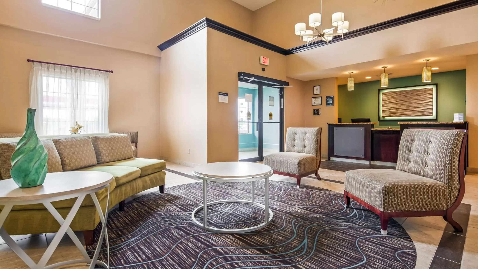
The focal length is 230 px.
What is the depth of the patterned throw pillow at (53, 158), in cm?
231.1
